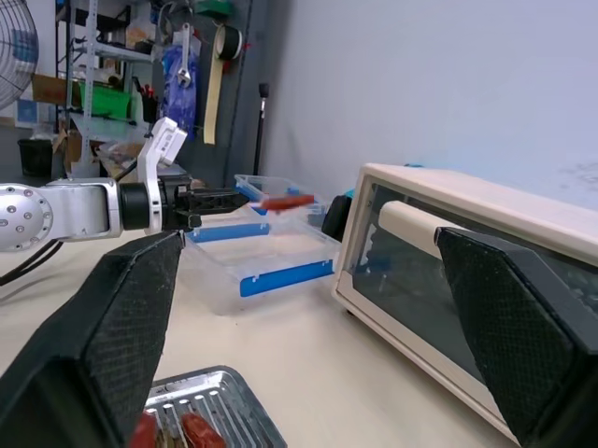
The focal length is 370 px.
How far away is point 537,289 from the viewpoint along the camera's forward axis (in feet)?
0.21

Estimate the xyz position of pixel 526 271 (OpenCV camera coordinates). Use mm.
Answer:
(44, 9, 69)

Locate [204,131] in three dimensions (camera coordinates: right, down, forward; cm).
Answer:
(-26.8, -27.9, 111.9)

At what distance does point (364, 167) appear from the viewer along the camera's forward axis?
1.354 ft

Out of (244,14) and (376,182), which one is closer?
(376,182)

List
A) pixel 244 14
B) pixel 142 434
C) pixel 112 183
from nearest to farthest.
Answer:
1. pixel 142 434
2. pixel 112 183
3. pixel 244 14

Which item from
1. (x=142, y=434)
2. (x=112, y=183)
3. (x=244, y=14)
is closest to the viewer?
(x=142, y=434)

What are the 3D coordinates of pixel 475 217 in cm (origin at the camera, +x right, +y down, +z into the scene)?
(15.7, -0.4, 31.7)

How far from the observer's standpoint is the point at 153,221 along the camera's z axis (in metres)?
0.37

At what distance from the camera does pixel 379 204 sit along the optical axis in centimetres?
40.9

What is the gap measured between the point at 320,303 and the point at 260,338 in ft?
0.40

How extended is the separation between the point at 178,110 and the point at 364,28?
2.093 ft

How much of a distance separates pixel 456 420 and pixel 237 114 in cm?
93.3

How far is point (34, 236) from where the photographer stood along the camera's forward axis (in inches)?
12.21

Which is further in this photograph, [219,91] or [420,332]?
[219,91]

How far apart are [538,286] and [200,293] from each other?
41.5 centimetres

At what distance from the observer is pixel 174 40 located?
1194 mm

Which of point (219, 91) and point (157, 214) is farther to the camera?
point (219, 91)

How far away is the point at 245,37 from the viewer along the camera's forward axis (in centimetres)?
101.3

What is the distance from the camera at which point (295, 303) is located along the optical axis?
0.49m

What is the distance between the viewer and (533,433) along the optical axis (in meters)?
0.06

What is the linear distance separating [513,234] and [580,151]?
0.41m

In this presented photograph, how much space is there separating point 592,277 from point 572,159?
431mm
